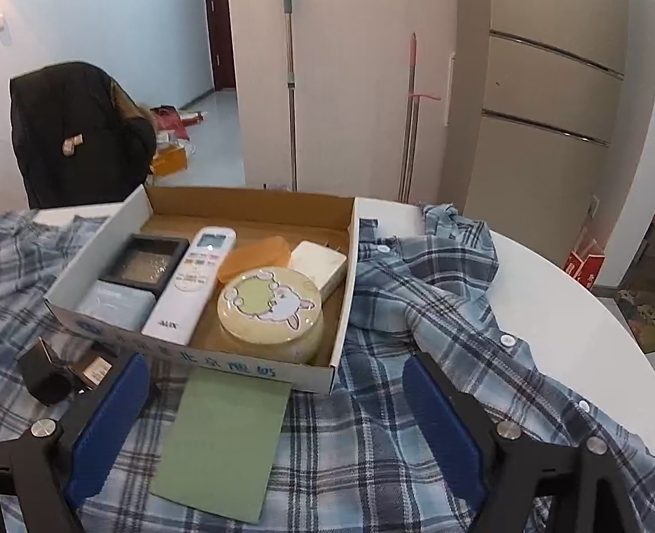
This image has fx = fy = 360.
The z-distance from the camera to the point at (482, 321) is 11.1 in.
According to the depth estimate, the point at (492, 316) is 11.4 in from the camera.
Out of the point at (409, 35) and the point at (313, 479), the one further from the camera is the point at (409, 35).
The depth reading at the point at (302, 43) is 50.1 in.
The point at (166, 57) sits 107.1 in from the camera.
